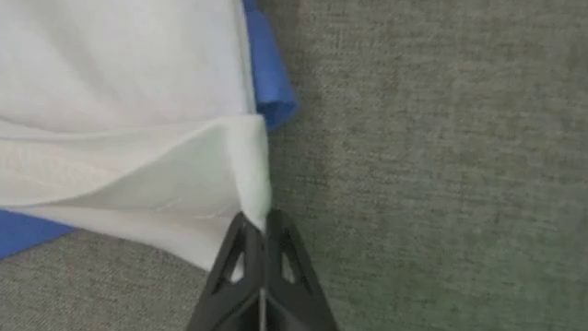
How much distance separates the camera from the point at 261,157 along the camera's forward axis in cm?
9.9

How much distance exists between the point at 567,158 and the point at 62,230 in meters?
0.124

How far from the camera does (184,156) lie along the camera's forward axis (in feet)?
0.337

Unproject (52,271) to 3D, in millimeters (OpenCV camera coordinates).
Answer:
(-69, 31, 126)

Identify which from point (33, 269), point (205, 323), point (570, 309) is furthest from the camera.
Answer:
point (33, 269)

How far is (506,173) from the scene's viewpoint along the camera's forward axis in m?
0.096

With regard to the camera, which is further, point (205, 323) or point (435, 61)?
point (435, 61)

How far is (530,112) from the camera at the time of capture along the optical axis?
9.5 cm

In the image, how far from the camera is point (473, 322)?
9.9cm

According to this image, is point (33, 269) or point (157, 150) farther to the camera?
point (33, 269)

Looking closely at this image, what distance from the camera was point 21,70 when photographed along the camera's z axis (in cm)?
11.3

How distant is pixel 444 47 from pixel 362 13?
19 mm

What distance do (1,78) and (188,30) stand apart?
0.056 m

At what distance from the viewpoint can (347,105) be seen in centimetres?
10.3

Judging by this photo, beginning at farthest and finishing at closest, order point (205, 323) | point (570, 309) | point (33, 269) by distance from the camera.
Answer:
point (33, 269), point (570, 309), point (205, 323)

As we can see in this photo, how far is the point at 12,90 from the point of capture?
0.115 m

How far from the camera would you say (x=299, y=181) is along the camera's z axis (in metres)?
0.106

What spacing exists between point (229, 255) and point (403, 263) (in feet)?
0.127

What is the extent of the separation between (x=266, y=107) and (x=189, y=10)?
0.028m

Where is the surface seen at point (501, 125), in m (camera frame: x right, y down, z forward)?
(0.043, -0.008, 0.097)

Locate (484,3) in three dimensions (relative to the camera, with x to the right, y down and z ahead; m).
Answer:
(0.040, -0.034, 0.097)
